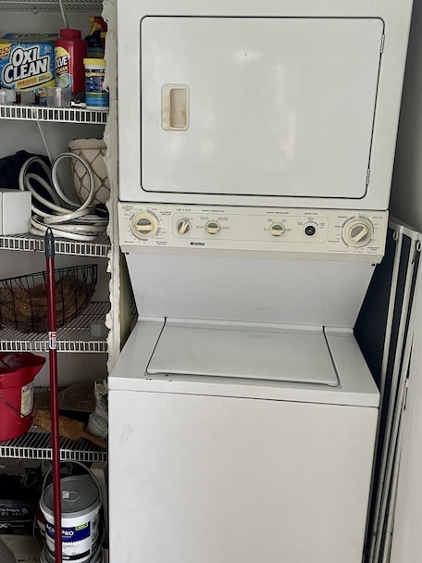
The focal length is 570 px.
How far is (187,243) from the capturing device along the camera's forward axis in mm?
1611

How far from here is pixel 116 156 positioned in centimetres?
166

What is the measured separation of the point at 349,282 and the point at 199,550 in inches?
34.6

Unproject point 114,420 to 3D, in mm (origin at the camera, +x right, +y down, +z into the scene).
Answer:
(-267, 383, 1574)

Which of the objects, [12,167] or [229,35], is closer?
[229,35]

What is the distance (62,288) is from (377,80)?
1.27 meters

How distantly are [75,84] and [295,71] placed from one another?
2.32 ft

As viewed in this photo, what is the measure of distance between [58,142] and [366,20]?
123cm

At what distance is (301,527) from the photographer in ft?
5.23

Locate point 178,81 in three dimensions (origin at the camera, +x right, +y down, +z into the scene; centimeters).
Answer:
(-9, -53, 151)

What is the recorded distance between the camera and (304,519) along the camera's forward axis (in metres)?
1.59

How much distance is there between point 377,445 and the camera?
1800 mm

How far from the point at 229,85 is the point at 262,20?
0.18 meters

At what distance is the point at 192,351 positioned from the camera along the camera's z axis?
1681 millimetres

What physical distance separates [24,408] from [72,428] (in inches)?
7.5

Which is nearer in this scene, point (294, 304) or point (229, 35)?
point (229, 35)

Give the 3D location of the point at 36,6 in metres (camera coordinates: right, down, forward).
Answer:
(-0.62, -0.98, 2.00)

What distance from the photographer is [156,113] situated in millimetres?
1531

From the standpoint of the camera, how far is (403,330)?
1549 mm

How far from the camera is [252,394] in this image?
1520 mm

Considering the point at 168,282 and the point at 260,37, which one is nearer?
the point at 260,37
